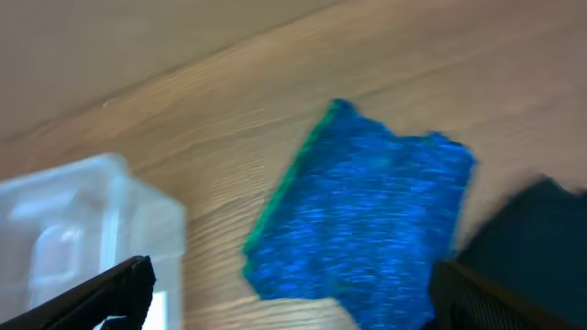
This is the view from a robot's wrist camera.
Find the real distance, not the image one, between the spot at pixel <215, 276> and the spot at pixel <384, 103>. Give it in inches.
12
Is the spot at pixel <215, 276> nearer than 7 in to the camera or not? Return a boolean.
False
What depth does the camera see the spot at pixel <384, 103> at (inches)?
15
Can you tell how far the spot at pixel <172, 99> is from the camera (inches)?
19
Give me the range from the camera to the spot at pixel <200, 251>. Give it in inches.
15
